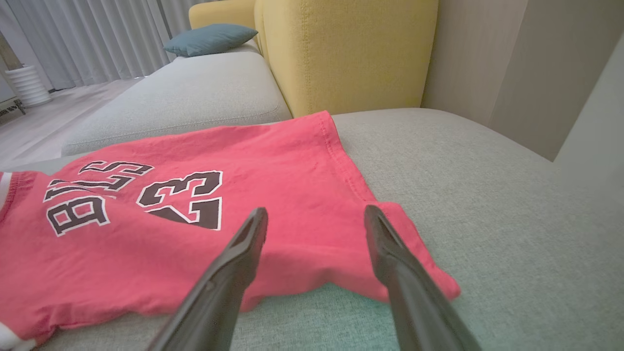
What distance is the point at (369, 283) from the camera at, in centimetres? About 14.6 cm
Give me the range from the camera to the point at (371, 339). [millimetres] About 137 mm
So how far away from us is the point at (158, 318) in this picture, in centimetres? About 14.8 cm
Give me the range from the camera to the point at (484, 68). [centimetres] About 42.7 cm
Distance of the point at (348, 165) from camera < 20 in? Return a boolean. True
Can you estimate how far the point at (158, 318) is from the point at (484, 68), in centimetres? About 58.3 cm
